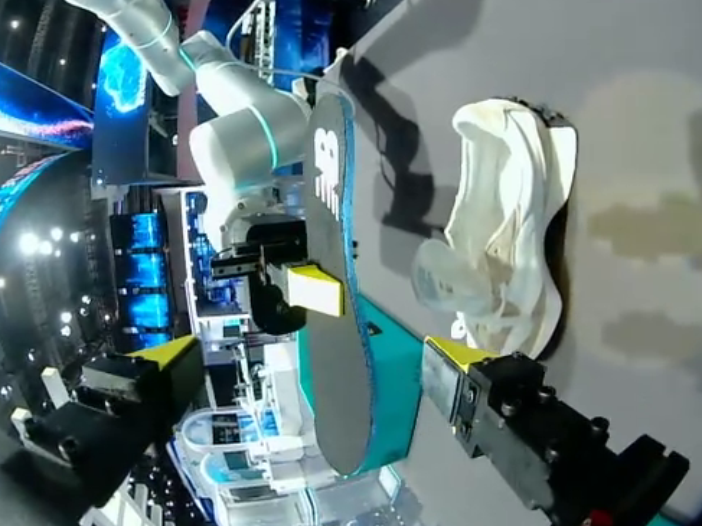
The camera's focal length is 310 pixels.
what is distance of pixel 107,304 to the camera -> About 16.4 ft
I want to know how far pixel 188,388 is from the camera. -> About 0.3 ft
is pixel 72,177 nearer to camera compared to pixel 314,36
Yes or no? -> No
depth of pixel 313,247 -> About 0.7 ft
